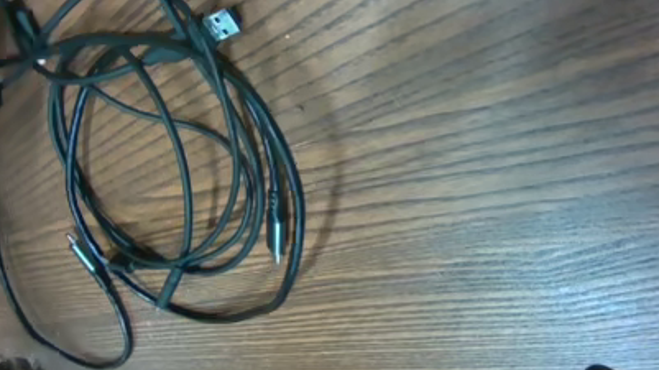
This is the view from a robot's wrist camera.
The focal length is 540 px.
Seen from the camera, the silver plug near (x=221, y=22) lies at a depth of 9 inches.
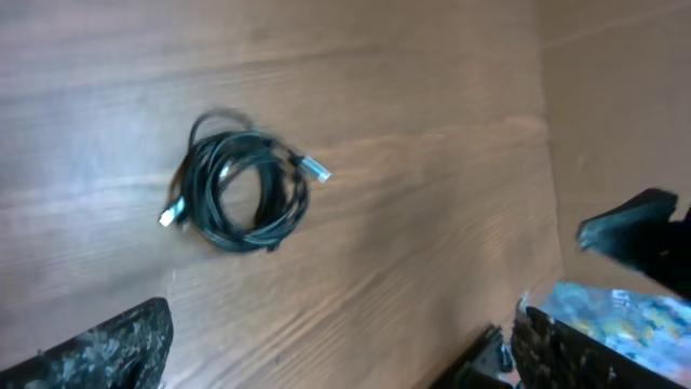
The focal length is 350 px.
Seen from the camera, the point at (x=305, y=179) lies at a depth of 15 inches.
